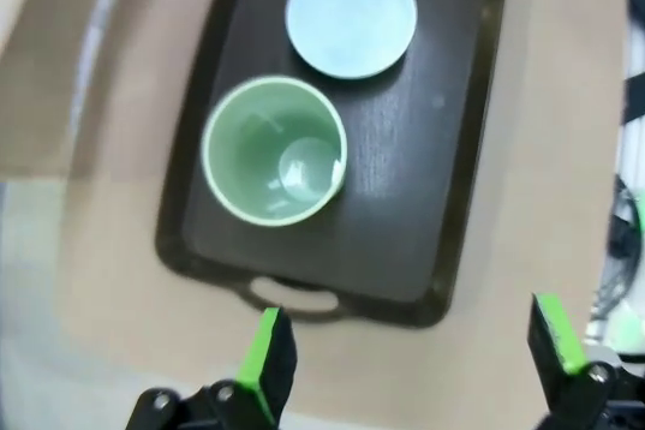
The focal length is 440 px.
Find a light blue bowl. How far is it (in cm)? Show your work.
Location: (351, 7)
Opposite edges: (286, 16), (416, 16)
Size in pixels = 416 − 286 = 130 px
Real size ≈ 11.6 cm
Depth = focal length × real size / size in pixels = 440 × 11.6 / 130 = 39.3 cm
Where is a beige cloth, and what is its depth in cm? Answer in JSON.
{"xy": [460, 376], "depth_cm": 40.3}
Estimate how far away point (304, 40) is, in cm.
36.7
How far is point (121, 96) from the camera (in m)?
0.419
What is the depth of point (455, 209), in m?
0.401
